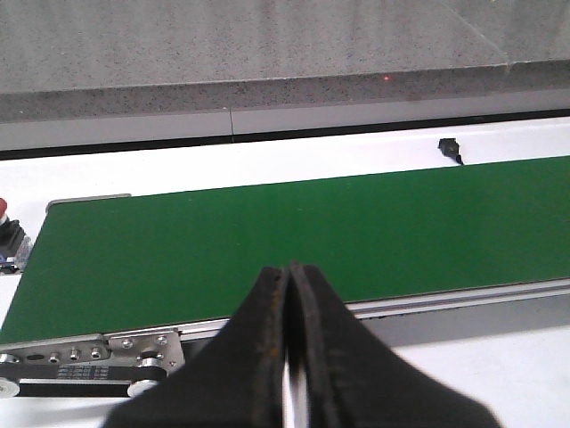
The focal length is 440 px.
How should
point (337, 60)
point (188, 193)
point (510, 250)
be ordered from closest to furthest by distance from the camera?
point (510, 250), point (188, 193), point (337, 60)

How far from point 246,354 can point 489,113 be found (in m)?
0.663

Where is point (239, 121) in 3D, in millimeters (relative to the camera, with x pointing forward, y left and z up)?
(605, 65, 100)

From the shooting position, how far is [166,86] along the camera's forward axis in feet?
1.788

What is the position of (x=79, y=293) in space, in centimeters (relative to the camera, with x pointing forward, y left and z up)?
(34.3, 16.0, -7.7)

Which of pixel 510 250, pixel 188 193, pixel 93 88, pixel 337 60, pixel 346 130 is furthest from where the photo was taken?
pixel 346 130

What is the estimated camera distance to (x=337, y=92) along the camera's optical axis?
0.577m

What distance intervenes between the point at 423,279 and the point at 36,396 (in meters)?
0.298

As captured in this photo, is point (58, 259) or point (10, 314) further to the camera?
point (58, 259)

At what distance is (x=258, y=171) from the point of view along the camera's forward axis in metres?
0.567

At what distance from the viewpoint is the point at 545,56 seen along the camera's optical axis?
1.955ft

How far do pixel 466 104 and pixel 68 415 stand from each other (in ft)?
1.950

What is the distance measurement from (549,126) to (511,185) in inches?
10.81

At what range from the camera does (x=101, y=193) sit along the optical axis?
53.7 centimetres

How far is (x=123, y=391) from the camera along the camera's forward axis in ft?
1.075

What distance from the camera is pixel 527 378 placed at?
0.359 m

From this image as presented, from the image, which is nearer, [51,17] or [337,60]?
[337,60]

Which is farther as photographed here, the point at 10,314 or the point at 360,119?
the point at 360,119

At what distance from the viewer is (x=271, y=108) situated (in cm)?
59.2

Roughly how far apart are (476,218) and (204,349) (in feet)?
1.221

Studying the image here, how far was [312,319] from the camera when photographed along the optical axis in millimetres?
85

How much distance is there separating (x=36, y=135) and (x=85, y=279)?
320 millimetres

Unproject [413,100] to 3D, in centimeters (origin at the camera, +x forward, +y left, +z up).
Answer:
(60.8, -17.8, 13.0)
